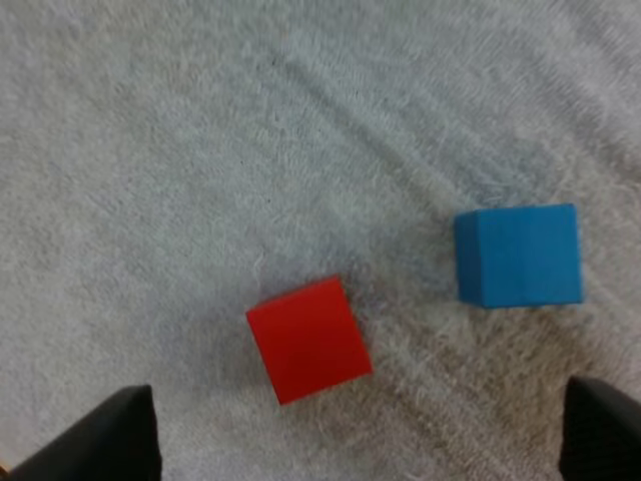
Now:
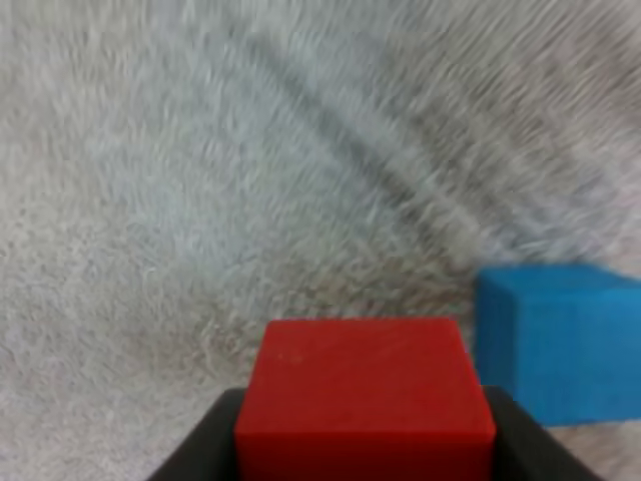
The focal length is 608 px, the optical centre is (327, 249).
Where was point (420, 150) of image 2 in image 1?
[407, 133]
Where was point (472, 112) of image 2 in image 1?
[442, 107]
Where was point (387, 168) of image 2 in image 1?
[384, 145]
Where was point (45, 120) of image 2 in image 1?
[151, 118]
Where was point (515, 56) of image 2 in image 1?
[467, 67]
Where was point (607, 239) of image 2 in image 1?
[550, 193]
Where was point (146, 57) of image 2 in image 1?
[220, 75]
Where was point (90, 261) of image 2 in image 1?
[175, 216]
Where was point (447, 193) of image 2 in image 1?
[429, 162]
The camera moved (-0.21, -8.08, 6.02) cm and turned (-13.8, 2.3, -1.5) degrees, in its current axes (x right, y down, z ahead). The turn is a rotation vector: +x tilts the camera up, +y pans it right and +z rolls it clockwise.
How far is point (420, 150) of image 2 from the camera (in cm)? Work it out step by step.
Same point in image 1: (407, 133)
Lens distortion: small
With the camera's turn undone = (407, 133) rotated by (13.8, -2.3, 1.5) degrees = (393, -26)
Disparity in y = -26 - 150 = -176 px
Pixels from centre = -26 - 249 = -275 px
Depth = (focal length * move down - pixels from centre * move ahead) / disparity = (608 * (-8.08) - (-275) * 6.02) / (-176) = (-4912.64 - (-1655.5)) / (-176) = -3257.14 / (-176) = 18.5 cm
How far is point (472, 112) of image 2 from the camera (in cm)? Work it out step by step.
Same point in image 1: (442, 107)
Lens distortion: small
With the camera's turn undone = (442, 107) rotated by (13.8, -2.3, 1.5) degrees = (432, -55)
Disparity in y = -55 - 112 = -167 px
Pixels from centre = -55 - 249 = -304 px
Depth = (focal length * move down - pixels from centre * move ahead) / disparity = (608 * (-8.08) - (-304) * 6.02) / (-167) = (-4912.64 - (-1830.08)) / (-167) = -3082.56 / (-167) = 18.5 cm
